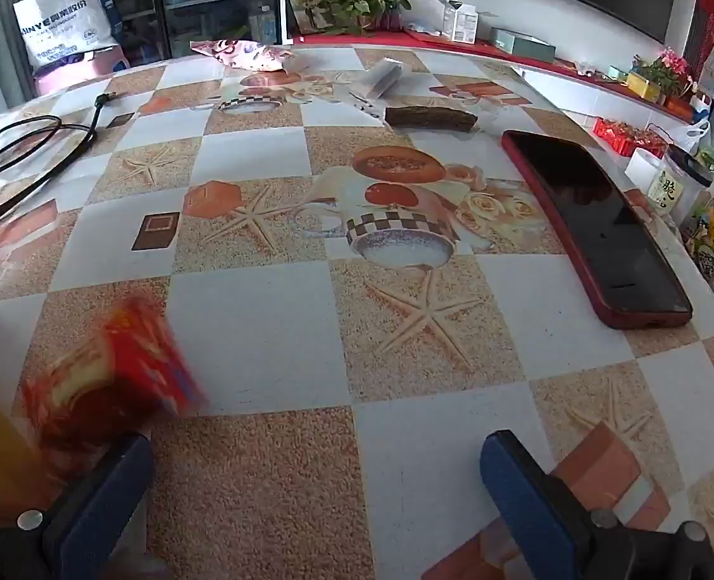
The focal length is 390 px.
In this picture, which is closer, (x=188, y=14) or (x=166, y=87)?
(x=166, y=87)

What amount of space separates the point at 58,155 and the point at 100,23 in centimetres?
154.7

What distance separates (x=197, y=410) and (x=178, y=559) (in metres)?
0.048

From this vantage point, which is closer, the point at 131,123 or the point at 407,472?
the point at 407,472

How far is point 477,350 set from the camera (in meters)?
0.135

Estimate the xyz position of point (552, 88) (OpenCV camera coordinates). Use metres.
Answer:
(0.995, -1.018, 1.580)

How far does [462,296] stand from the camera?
0.150 metres

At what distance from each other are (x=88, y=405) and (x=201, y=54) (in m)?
0.407

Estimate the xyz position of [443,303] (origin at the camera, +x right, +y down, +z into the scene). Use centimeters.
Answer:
(3.3, 0.5, 14.8)

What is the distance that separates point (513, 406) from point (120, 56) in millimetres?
1745

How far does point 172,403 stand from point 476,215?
0.520 ft

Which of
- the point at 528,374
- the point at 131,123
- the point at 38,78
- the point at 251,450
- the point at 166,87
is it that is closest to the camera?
the point at 251,450

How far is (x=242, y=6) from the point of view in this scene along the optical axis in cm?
124.4

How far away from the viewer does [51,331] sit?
0.123 metres

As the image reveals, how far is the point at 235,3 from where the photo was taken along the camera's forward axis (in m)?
1.232

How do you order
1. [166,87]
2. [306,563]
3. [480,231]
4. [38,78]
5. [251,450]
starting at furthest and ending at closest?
1. [38,78]
2. [166,87]
3. [480,231]
4. [251,450]
5. [306,563]

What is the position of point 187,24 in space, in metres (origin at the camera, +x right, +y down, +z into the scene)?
(-0.661, -1.141, 1.240)

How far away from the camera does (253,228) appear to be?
0.547ft

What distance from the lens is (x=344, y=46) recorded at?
374 millimetres

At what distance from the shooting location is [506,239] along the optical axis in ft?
0.581

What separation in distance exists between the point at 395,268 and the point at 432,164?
9.0 cm

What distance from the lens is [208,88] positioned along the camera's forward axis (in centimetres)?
28.5
